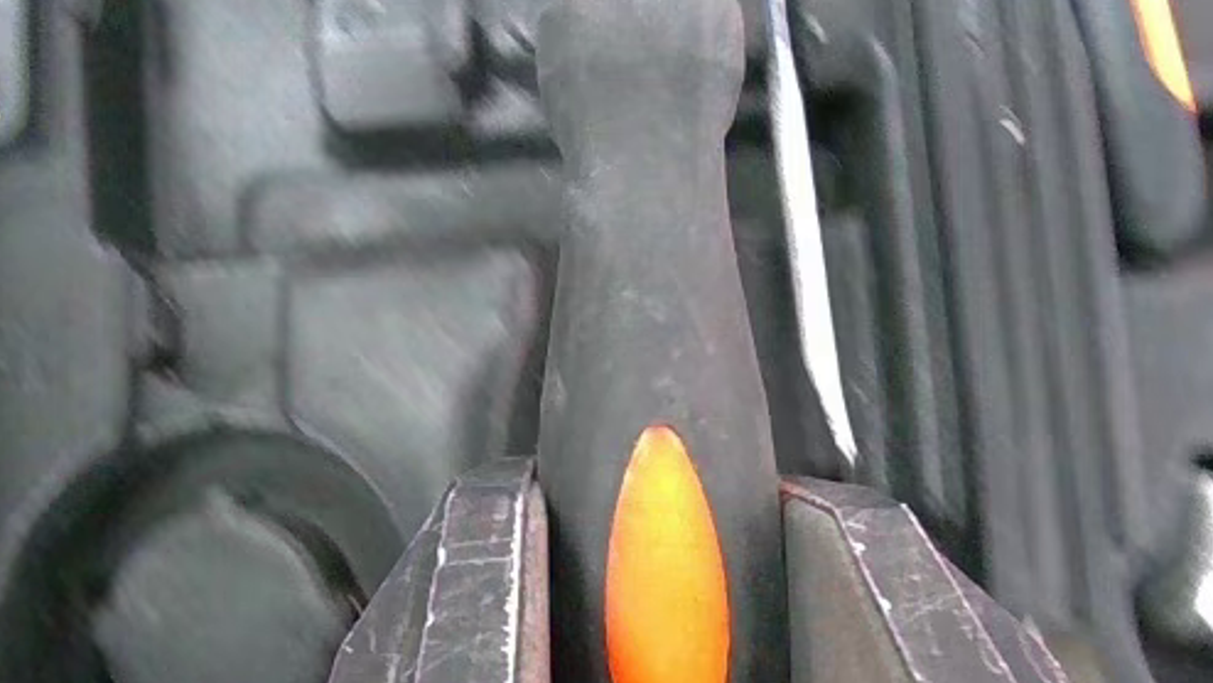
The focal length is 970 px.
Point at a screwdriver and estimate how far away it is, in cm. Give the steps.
Location: (656, 443)
Edge pixels: (552, 347), (750, 334)
Apparent span = sqrt((750 - 552)^2 + (347 - 334)^2) = 198 px
Physical span: about 1.9 cm
Depth = focal length * physical span / apparent span = 970 * 1.9 / 198 = 9.3 cm
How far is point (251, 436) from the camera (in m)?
0.13
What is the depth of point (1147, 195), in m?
0.13
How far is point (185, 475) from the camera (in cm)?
13.2
